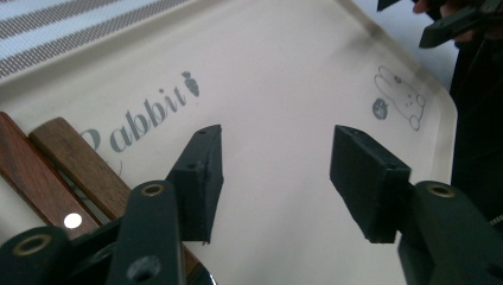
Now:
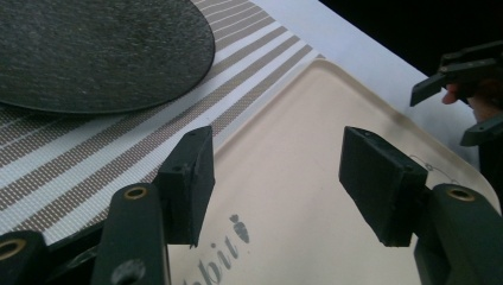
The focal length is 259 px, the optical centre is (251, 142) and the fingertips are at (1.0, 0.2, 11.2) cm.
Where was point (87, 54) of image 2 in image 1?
out of view
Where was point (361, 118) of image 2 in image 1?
[332, 26]
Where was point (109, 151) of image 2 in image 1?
out of view
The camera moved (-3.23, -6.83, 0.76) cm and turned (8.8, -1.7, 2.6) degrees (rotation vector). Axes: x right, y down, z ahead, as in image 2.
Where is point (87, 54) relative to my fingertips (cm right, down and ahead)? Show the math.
Same point in image 1: out of view, so can't triangulate
Depth by eye ~ 19.8 cm
Right of the camera ~ -12.7 cm
Down from the camera ~ -6.9 cm
Offset = (right, down, depth) - fingertips = (-12.7, -6.9, 19.8) - (1.0, 0.2, 11.2) = (-13.7, -7.1, 8.6) cm
Between the fingers? no
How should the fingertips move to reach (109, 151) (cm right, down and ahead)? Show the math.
Same point in image 1: out of view, so can't triangulate
Depth by eye ~ 17.2 cm
Right of the camera = (x - centre x) * depth / focal length = (109 - 251) * 17.2 / 259 = -9.4 cm
Down from the camera = (y - centre y) * depth / focal length = (151 - 142) * 17.2 / 259 = 0.6 cm
Offset = (right, down, depth) - fingertips = (-9.4, 0.6, 17.2) - (1.0, 0.2, 11.2) = (-10.4, 0.4, 6.0) cm
Between the fingers? no
